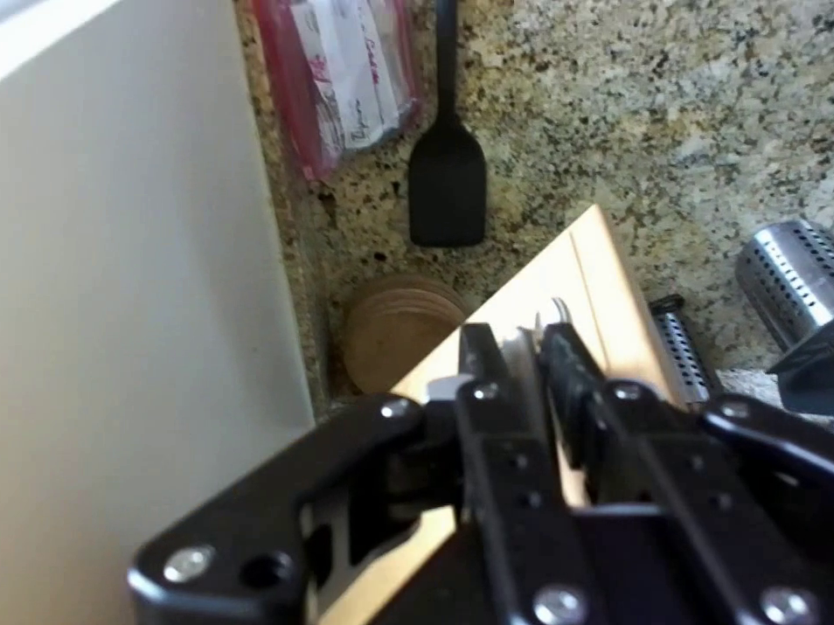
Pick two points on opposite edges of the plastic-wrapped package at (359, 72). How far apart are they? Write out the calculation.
Real size ≈ 15.6 cm
Edge pixels: (273, 92), (412, 61)
Apparent size = √((412 - 273)² + (92 - 61)²) = 142 px
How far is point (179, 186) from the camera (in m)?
0.495
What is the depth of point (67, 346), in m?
0.346
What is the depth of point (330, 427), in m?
0.114
